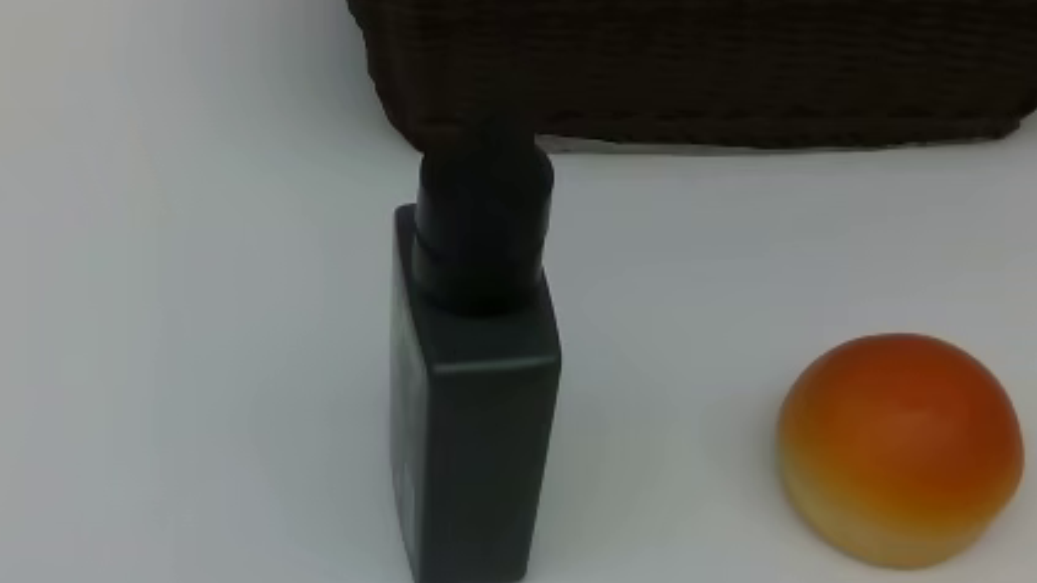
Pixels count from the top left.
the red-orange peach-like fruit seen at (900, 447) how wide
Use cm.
6.7
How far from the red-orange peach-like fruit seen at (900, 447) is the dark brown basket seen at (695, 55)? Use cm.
15.4
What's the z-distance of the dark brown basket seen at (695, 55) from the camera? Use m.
0.495
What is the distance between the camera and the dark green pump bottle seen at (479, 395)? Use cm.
35.8
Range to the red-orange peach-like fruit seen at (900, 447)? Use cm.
41.6
